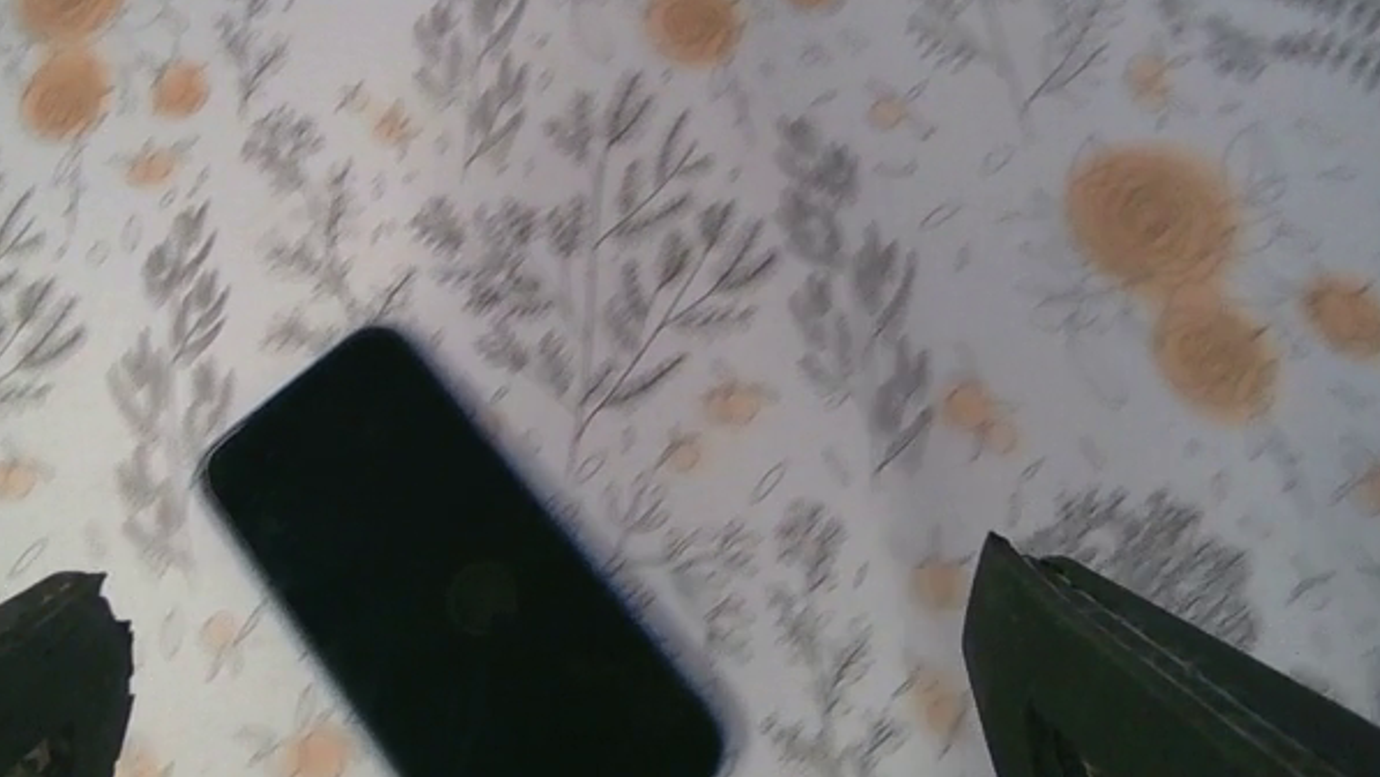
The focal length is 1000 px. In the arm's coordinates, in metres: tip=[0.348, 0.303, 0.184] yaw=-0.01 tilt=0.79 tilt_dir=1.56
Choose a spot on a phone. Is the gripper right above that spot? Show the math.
Phone: at (530, 713)
Spot straight below the gripper: (575, 630)
Offset right in the image ≈ -0.011 m
Offset up in the image ≈ -0.019 m
Image right, in the arm's axes = (cos(yaw), sin(yaw)) = (cos(-0.01), sin(-0.01)) = (1.000, -0.010)
Image up, in the arm's axes = (-sin(yaw), cos(yaw)) = (0.010, 1.000)
Move = offset right · image right + offset up · image up = -0.011 · (1.000, -0.010) + (-0.019) · (0.010, 1.000) = (-0.011, -0.019) m
Target = tip + move = (0.348, 0.303) + (-0.011, -0.019) = (0.337, 0.284) m
Length of the move = √((-0.011)² + (-0.019)²) = 0.022 m
Lined up (within 0.02 m)? 0.022 ≥ 0.02, so no
